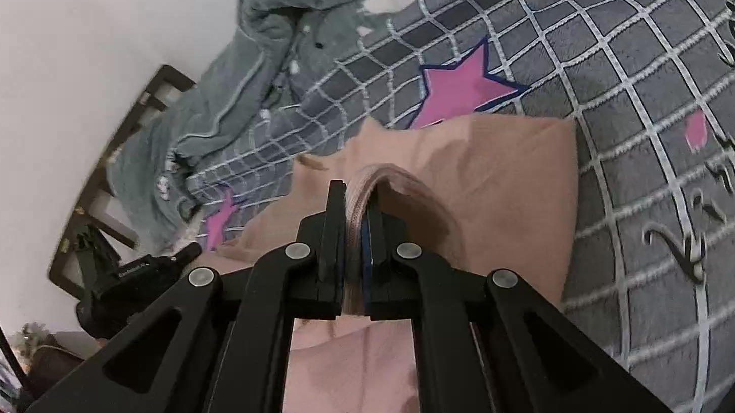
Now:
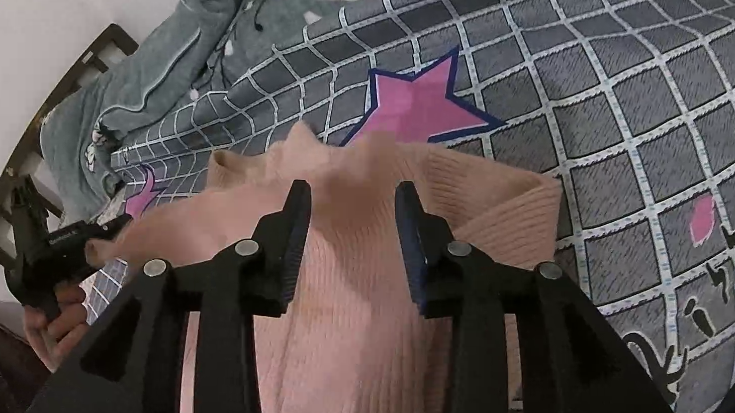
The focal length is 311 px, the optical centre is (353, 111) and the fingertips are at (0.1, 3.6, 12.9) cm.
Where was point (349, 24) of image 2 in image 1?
[397, 31]
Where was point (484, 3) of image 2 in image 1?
out of view
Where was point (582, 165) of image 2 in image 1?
[591, 107]
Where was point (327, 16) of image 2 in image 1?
[377, 28]
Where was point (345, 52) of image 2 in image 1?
[396, 55]
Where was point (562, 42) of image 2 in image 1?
[565, 16]
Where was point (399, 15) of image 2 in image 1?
[436, 18]
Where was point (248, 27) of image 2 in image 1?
[309, 46]
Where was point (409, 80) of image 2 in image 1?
[452, 69]
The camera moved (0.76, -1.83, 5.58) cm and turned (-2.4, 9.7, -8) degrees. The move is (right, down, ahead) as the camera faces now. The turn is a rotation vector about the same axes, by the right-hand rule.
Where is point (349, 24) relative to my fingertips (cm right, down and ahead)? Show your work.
In image 1: (397, 31)
Lens distortion: small
Corrected for the turn = (397, 31) rotated by (2.4, -9.7, 8) degrees = (356, 21)
Shift in x = 356 - 349 = 7 px, too small to triangulate
Estimated depth ≈ 25.5 cm
Right of the camera ≈ -0.3 cm
Down from the camera ≈ -7.3 cm
Offset = (right, down, depth) - fingertips = (-0.3, -7.3, 25.5) - (0.1, 3.6, 12.9) = (-0.4, -10.9, 12.6) cm
Between the fingers? no
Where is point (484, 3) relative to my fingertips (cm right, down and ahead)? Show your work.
In image 1: out of view, so can't triangulate
Estimated depth ≈ 21.7 cm
Right of the camera ≈ 10.3 cm
Down from the camera ≈ -8.5 cm
Offset = (right, down, depth) - fingertips = (10.3, -8.5, 21.7) - (0.1, 3.6, 12.9) = (10.2, -12.1, 8.8) cm
Between the fingers? no
